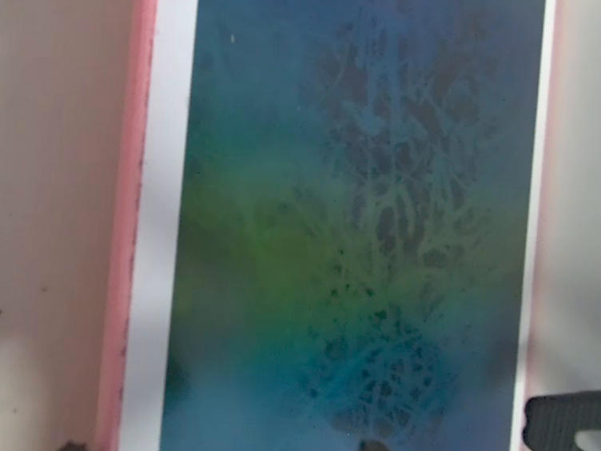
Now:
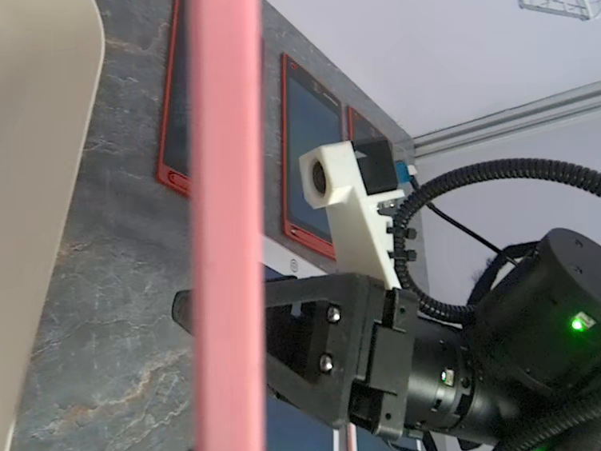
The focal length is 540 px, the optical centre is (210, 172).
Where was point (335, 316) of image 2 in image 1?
moved
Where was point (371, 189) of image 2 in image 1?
moved
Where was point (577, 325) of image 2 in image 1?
moved
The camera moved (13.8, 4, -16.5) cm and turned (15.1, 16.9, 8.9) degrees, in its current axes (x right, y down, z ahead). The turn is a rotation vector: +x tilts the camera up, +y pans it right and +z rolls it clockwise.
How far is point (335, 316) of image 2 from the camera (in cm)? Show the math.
Same point in image 1: it moved, so can't triangulate
Estimated depth: about 24.0 cm
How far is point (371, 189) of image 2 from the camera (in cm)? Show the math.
Same point in image 1: it moved, so can't triangulate
Estimated depth: about 29.1 cm
